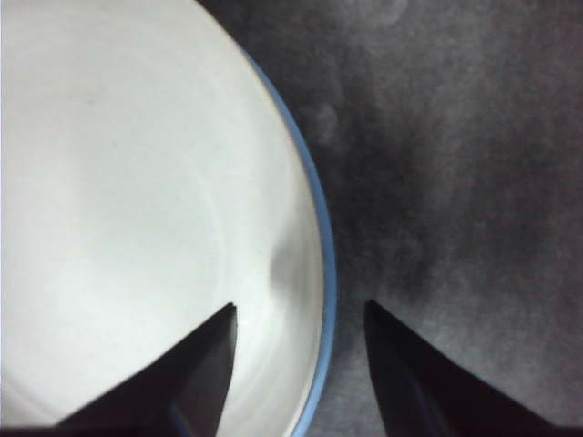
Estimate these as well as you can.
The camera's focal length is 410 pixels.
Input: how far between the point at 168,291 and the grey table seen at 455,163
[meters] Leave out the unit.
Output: 0.114
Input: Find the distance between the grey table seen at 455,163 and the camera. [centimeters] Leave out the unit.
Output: 12.4
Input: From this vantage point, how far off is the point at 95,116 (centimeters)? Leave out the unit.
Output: 16.1
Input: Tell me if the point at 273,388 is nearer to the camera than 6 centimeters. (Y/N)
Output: N.
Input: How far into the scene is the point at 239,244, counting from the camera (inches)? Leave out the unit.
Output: 5.7
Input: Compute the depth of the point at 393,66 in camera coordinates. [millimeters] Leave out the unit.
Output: 128
